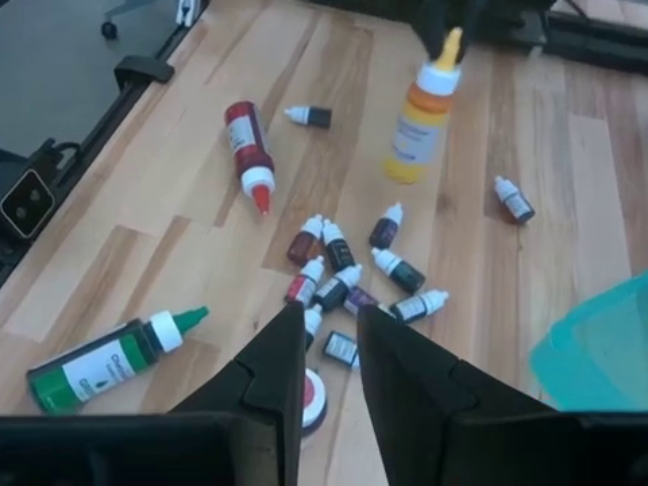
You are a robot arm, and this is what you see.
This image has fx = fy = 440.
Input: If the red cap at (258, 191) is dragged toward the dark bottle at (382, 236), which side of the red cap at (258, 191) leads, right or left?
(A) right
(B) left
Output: (A) right
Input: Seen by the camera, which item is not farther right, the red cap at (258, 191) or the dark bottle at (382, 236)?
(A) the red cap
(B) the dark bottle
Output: (A) the red cap
